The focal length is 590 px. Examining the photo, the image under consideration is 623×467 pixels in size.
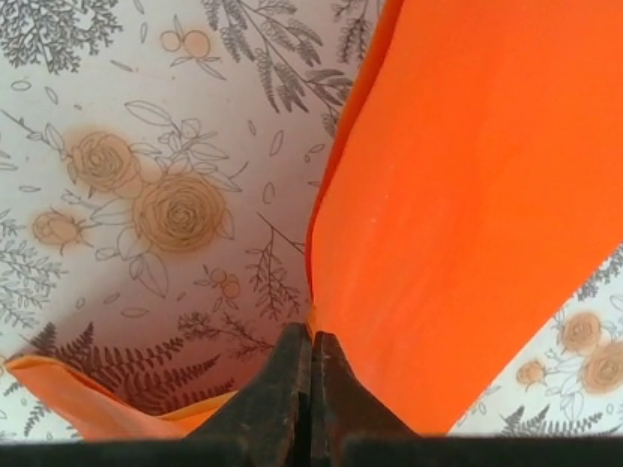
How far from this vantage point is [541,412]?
38.1cm

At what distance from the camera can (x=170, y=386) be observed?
31.5 cm

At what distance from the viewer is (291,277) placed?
0.307m

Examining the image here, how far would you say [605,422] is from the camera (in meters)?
0.398

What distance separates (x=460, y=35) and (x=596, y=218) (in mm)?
132

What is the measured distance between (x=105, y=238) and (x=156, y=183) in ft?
0.119

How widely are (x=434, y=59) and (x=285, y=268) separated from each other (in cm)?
12.3

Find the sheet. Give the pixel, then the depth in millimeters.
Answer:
(538, 129), 287 millimeters

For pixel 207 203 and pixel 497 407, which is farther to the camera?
pixel 497 407

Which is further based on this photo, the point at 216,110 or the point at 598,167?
the point at 598,167

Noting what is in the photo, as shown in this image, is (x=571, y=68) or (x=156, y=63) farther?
(x=571, y=68)

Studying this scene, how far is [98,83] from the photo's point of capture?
253mm

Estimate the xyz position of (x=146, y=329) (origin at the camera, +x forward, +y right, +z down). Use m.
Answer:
(0.300, -0.085, 0.050)

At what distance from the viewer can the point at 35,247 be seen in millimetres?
273

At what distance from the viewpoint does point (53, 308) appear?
0.937ft

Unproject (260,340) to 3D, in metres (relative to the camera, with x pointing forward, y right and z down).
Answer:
(0.316, -0.028, 0.058)

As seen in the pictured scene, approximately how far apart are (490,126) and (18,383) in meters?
0.268

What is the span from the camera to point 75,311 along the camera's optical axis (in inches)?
11.36
